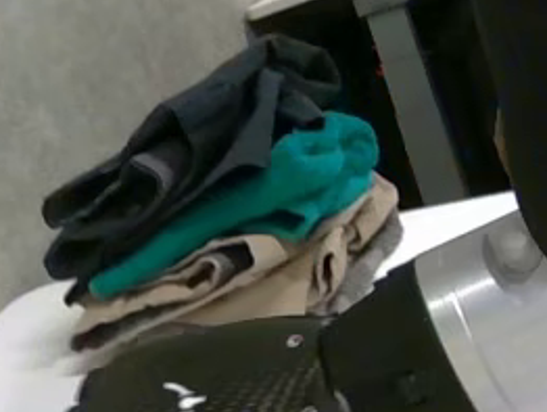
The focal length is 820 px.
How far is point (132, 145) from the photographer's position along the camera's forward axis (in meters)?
0.609

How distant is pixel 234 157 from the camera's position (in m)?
0.571

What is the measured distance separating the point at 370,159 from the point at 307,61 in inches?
4.03

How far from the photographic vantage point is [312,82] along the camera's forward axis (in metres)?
0.704

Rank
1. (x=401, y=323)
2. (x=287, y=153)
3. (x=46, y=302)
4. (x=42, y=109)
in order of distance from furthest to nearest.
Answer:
(x=42, y=109) → (x=46, y=302) → (x=287, y=153) → (x=401, y=323)

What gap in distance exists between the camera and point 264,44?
0.674 meters

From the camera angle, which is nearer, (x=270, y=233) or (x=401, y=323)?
(x=401, y=323)

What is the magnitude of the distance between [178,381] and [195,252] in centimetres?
34.0

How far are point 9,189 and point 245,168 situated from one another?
512 millimetres

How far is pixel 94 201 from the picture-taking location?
2.090 feet

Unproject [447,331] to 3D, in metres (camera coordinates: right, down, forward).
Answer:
(0.049, 0.036, 0.246)

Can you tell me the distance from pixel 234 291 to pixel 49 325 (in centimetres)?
29.2

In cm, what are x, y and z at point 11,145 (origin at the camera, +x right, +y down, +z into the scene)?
(-33.2, -7.6, 100.2)

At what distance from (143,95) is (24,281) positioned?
456 millimetres

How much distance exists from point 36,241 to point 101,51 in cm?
36.5

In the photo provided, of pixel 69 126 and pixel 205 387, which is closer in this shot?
pixel 205 387

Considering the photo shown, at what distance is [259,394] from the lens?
26.6cm

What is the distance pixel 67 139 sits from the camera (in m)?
1.118

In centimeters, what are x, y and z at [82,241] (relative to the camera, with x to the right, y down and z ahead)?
(-15.5, 2.9, 65.2)

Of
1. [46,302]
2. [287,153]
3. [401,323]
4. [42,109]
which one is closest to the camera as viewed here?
[401,323]

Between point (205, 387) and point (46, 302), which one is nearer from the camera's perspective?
point (205, 387)

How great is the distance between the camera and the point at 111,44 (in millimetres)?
1271

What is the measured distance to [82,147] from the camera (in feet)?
3.764
